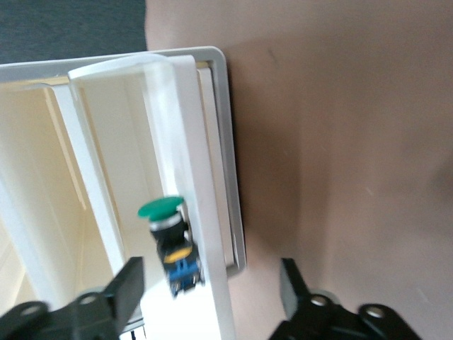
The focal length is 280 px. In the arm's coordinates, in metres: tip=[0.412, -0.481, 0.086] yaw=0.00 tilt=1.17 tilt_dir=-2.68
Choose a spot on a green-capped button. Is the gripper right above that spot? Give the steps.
Green-capped button: at (172, 244)
Where the gripper would land: (331, 229)
Offset right in the image: about -0.065 m
Offset up in the image: about -0.026 m
Image right, in the arm's axes = (cos(yaw), sin(yaw)) = (cos(0.00), sin(0.00)) = (1.000, 0.000)
Image up, in the arm's axes = (-sin(yaw), cos(yaw)) = (0.000, 1.000)
Move = offset right * image right + offset up * image up = -0.065 * (1.000, 0.000) + (-0.026) * (0.000, 1.000) = (-0.065, -0.026) m
New position = tip + move = (0.412, -0.481) + (-0.065, -0.026) = (0.347, -0.507) m
Distance to move = sqrt((-0.065)^2 + (-0.026)^2) = 0.070 m
Lined up (within 0.02 m)? 0.070 >= 0.02, so no
